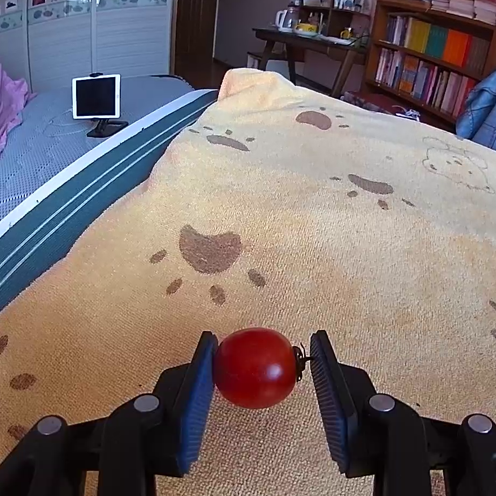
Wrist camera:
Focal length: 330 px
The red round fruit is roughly 3.0 centimetres across.
